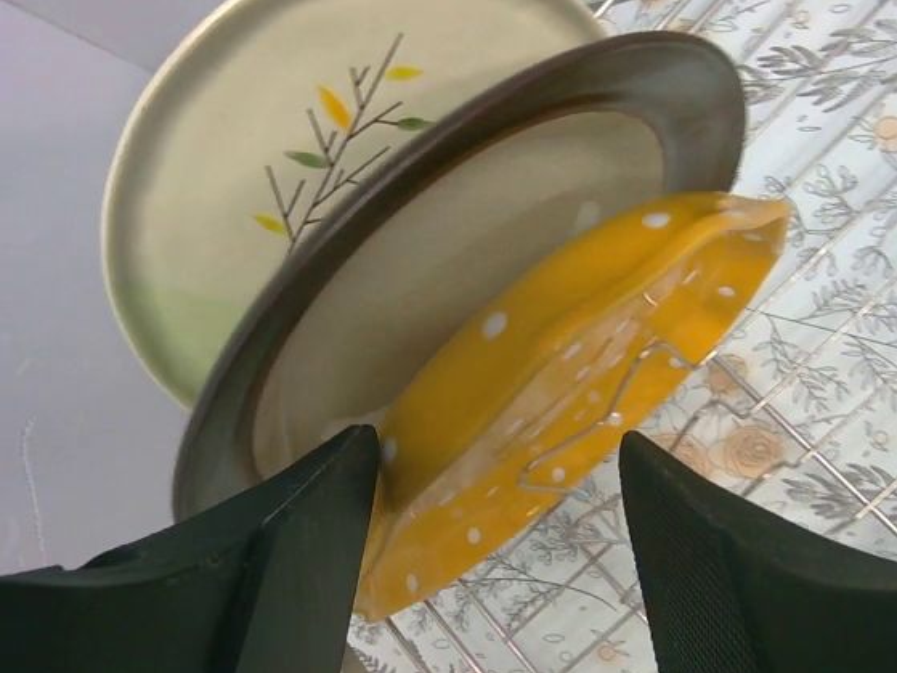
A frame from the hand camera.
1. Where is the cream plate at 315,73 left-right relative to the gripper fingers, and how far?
0.056 metres left
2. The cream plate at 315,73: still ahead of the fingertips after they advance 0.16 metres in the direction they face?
No
